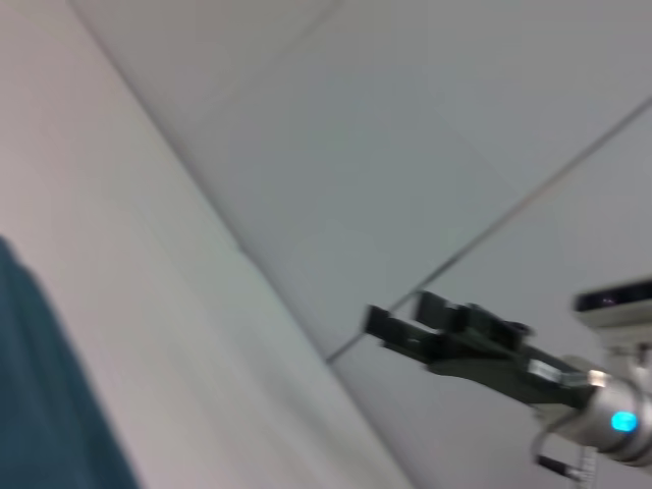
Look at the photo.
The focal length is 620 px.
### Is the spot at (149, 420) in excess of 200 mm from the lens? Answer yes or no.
Yes

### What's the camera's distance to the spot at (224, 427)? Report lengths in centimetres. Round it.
41 cm

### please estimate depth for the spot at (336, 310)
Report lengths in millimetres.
771 mm

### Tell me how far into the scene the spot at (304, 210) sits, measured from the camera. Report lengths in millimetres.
806 mm

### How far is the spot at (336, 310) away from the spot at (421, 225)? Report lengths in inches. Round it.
6 in

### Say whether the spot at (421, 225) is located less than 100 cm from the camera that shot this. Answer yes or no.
Yes

